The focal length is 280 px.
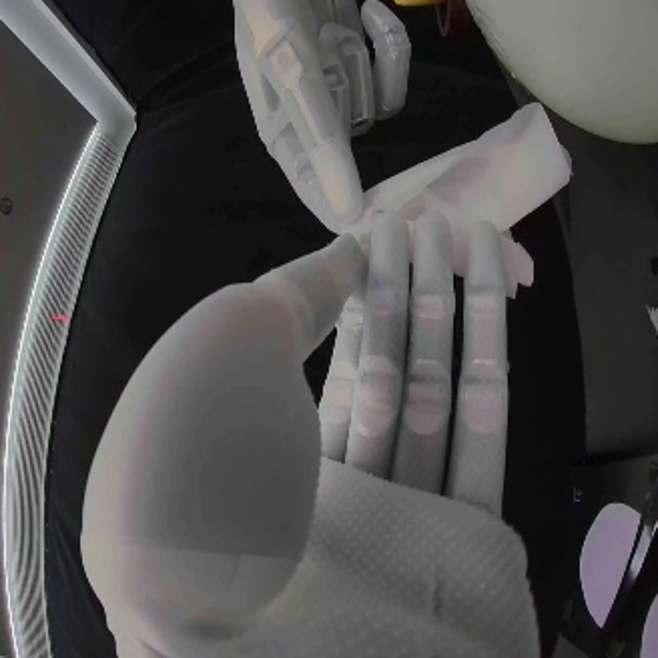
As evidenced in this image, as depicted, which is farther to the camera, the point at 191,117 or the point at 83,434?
the point at 191,117

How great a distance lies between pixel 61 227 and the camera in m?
0.820

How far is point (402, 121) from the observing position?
71.4 centimetres

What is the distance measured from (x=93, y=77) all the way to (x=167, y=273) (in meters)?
1.085

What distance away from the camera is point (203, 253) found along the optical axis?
0.767 meters

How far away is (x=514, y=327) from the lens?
21.03 inches

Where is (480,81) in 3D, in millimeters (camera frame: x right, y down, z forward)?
(520, -642, 694)

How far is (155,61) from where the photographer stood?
922 millimetres

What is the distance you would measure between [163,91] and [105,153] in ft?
1.350

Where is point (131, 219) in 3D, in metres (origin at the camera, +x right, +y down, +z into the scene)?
(-0.823, -0.380, 0.923)

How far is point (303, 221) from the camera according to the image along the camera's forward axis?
0.704 meters

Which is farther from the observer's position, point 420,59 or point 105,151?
point 105,151

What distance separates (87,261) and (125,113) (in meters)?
0.721

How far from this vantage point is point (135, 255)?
0.857 m

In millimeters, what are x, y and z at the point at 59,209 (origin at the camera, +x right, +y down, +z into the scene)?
(-1203, -450, 800)

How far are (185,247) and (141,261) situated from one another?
0.226m

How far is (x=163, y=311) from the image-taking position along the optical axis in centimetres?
75.3

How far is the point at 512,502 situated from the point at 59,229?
1.755 m

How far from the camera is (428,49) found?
75.1 cm

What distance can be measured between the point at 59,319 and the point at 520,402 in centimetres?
163.8

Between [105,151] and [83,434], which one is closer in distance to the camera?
[83,434]
